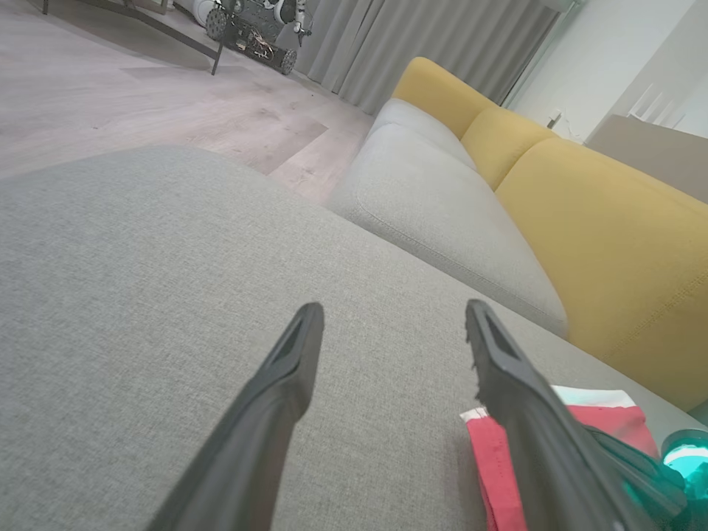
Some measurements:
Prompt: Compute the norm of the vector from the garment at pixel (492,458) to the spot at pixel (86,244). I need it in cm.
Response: approximately 30.0 cm

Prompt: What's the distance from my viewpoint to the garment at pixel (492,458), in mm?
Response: approximately 206 mm

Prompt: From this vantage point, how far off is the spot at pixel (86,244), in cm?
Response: approximately 25.9 cm

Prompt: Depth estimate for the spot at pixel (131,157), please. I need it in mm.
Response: approximately 391 mm

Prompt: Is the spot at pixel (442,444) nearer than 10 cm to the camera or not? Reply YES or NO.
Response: NO

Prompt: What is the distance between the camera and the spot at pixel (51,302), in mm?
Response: approximately 214 mm

